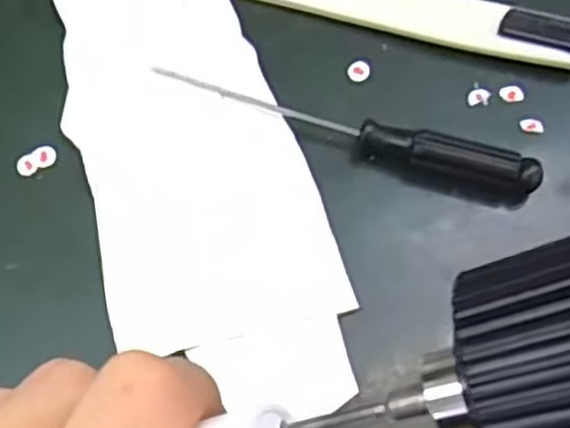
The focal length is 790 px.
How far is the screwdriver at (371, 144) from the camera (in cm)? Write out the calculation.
Edge pixels: (156, 73), (543, 171)
Actual size parallel to the image plane: about 13.6 cm
Apparent size = sqrt((543 - 156)^2 + (171 - 73)^2) = 399 px
Distance = focal length * actual size / apparent size = 790 * 13.6 / 399 = 26.9 cm
